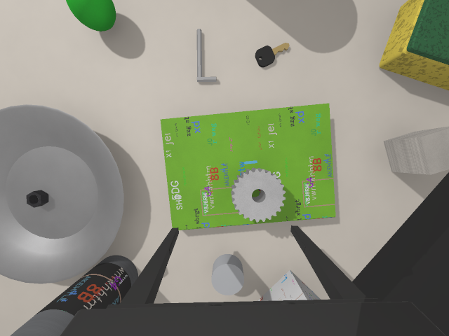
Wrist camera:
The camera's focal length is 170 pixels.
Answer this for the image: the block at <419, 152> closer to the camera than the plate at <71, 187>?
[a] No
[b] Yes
[b]
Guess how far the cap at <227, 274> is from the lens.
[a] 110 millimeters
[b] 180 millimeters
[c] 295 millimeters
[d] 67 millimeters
[b]
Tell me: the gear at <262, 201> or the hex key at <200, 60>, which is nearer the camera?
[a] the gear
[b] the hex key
[a]
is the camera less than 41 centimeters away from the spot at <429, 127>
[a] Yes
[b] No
[a]
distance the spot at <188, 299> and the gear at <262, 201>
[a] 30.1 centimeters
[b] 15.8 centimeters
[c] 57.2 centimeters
[b]
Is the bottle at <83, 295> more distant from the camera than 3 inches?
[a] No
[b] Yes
[b]
